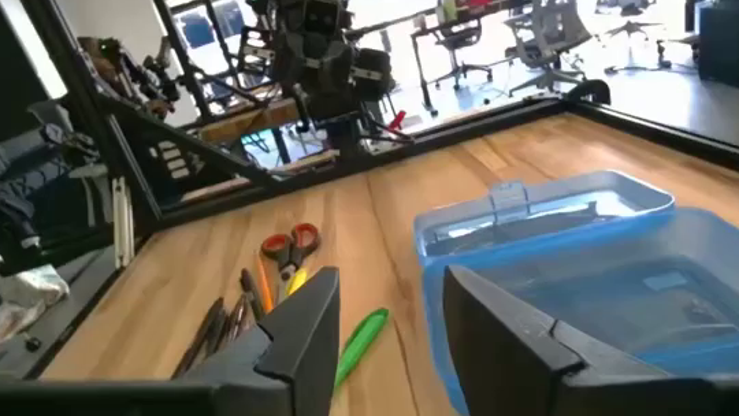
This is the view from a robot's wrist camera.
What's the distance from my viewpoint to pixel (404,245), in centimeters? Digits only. 47.7
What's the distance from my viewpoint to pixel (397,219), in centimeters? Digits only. 53.7
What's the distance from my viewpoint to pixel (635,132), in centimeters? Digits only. 58.3
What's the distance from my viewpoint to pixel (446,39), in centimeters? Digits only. 352.7
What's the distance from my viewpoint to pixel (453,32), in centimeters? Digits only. 350.7
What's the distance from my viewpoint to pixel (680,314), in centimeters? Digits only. 29.5
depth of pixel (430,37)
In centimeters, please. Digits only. 352.5
